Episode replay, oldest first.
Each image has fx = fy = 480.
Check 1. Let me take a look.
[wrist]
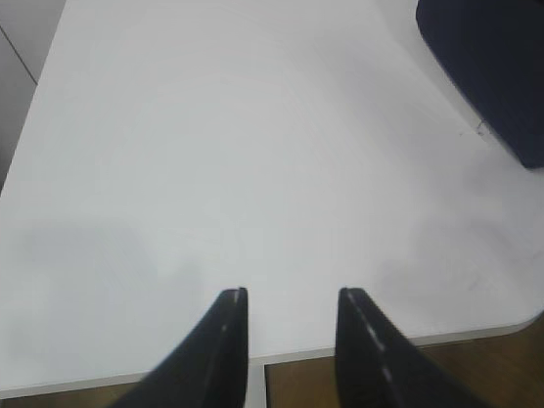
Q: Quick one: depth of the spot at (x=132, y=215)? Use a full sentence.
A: The spot at (x=132, y=215) sits 42.0 cm from the camera.
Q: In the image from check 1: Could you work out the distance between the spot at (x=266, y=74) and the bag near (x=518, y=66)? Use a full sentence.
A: The distance of the spot at (x=266, y=74) from the bag near (x=518, y=66) is about 24.6 cm.
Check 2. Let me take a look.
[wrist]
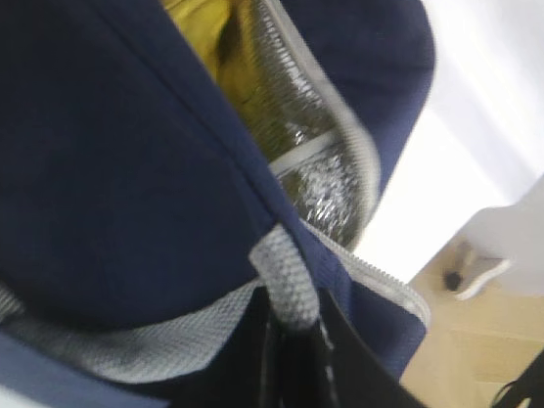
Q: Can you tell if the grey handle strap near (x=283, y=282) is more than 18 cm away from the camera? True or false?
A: False
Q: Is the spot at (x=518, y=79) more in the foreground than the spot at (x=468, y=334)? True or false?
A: True
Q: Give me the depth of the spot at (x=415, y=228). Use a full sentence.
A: The estimated depth of the spot at (x=415, y=228) from the camera is 40.4 cm.
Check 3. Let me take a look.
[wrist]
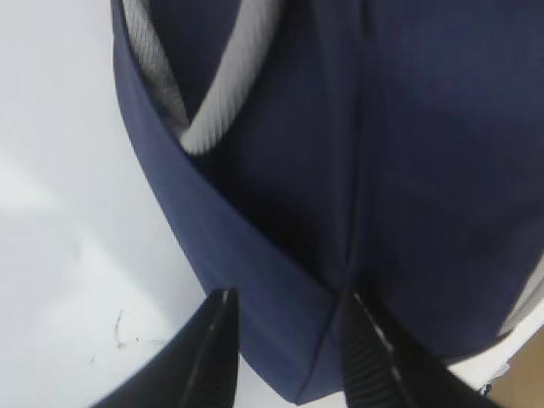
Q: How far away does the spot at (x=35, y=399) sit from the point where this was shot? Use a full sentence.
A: The spot at (x=35, y=399) lies at roughly 26.1 cm from the camera.
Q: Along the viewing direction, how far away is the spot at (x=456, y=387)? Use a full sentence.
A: Along the camera's viewing axis, the spot at (x=456, y=387) is 7.6 cm out.
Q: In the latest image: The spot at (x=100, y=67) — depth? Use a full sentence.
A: From where the picture was taken, the spot at (x=100, y=67) is about 33.5 cm away.
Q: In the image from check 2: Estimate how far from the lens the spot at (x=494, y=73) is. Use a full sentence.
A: Looking through the camera, the spot at (x=494, y=73) is about 47.2 cm away.
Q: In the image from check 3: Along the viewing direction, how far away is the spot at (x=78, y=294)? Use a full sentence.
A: From the lens, the spot at (x=78, y=294) is about 28.2 cm away.
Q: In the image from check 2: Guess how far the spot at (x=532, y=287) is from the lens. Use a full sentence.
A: The spot at (x=532, y=287) lies at roughly 140.1 cm from the camera.
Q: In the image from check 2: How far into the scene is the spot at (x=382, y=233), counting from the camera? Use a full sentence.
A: The camera's distance to the spot at (x=382, y=233) comes out to 38.6 cm.
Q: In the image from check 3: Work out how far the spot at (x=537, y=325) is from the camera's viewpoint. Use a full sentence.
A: The estimated depth of the spot at (x=537, y=325) from the camera is 31.7 cm.
